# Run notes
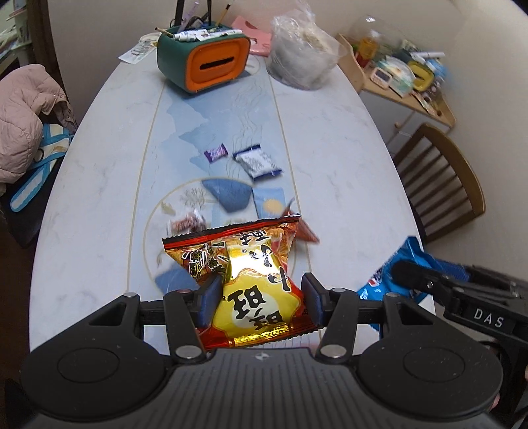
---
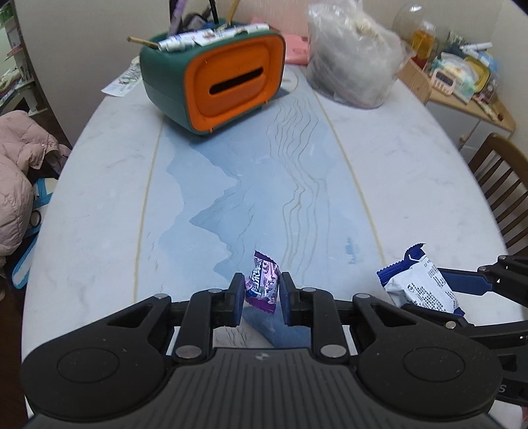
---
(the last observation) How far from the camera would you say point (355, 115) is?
42.6cm

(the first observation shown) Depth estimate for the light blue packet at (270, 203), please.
44.5cm

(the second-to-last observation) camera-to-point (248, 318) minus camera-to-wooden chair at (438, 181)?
-75.1cm

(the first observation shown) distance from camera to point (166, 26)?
70.5cm

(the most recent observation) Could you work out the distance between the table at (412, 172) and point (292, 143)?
21.4cm

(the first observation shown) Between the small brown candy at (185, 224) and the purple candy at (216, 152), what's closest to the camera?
the small brown candy

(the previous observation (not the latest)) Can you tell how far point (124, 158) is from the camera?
41.6cm

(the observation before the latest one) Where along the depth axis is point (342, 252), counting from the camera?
43.4cm

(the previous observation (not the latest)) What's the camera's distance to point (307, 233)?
37.3cm

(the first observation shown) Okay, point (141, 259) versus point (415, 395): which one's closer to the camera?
point (415, 395)

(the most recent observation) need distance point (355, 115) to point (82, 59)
89.1cm

